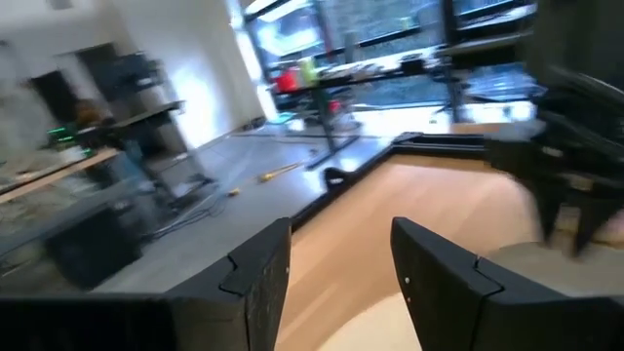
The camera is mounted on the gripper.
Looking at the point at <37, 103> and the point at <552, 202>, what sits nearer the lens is the point at <552, 202>.
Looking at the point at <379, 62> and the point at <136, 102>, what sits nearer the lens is the point at <379, 62>.
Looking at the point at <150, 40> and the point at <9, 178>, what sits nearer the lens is the point at <9, 178>.
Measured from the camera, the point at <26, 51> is 3.74 meters away.
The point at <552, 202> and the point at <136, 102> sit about 3.84 meters from each other.
